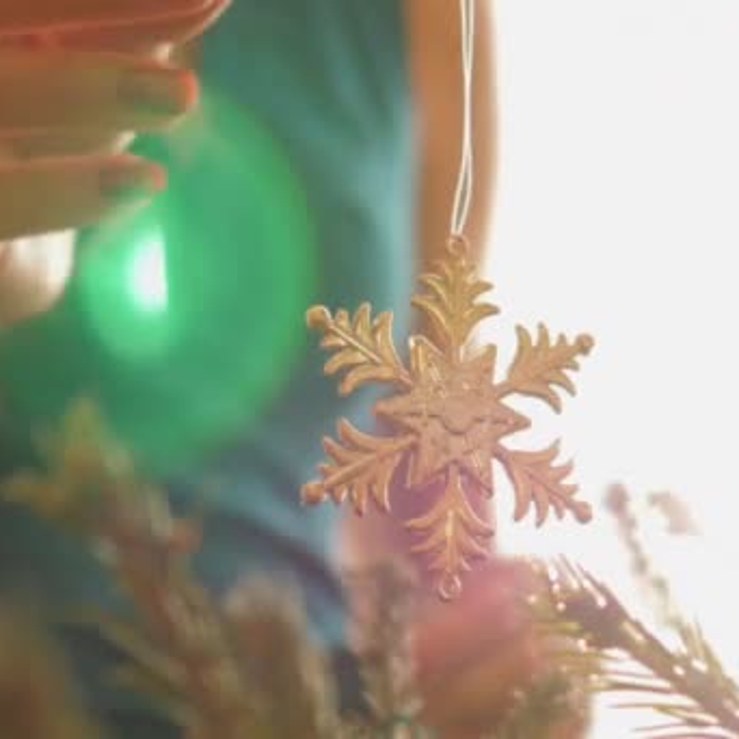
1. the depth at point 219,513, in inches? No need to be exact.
Roughly 26in.
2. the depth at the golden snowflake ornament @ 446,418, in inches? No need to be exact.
Roughly 20in.
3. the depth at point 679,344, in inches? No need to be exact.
Roughly 26in.
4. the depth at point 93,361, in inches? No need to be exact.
Roughly 25in.
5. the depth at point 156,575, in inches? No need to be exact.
Roughly 12in.
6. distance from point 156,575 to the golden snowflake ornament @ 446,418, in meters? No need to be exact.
Around 0.20m.
